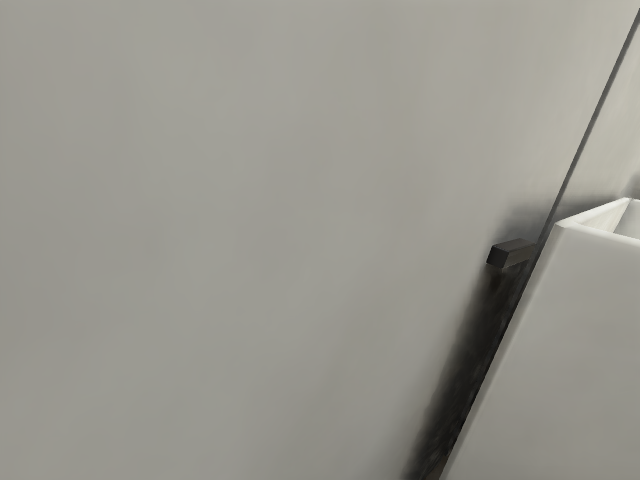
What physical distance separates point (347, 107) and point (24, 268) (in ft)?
0.423

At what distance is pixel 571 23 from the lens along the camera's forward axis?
21.2 cm

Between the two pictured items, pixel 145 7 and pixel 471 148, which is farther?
pixel 471 148

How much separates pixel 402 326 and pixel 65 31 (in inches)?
9.71

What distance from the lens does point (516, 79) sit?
0.649 feet

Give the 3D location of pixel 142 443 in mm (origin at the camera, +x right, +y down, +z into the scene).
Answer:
(-82, 94, 131)

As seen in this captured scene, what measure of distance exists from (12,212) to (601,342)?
1.157ft

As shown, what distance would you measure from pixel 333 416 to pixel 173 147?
0.736 ft

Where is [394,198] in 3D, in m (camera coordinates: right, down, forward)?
(0.045, -0.025, 0.170)

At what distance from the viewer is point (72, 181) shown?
0.083 metres

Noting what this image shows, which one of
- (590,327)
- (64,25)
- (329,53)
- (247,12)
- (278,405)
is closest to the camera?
(64,25)

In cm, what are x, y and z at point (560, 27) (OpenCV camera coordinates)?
(17.5, -15.4, 20.6)

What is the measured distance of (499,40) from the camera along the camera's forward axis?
0.562 feet

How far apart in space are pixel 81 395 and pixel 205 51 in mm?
132

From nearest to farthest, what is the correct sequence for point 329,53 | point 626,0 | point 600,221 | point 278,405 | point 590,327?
point 329,53 → point 278,405 → point 590,327 → point 626,0 → point 600,221

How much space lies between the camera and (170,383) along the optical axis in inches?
5.03

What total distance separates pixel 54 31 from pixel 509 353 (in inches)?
14.39

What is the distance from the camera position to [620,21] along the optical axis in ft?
0.857

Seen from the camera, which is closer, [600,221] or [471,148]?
[471,148]

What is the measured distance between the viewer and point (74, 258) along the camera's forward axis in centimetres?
9.0

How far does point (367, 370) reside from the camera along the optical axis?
23.0cm

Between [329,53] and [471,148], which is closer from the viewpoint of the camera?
[329,53]

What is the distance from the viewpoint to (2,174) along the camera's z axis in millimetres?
75
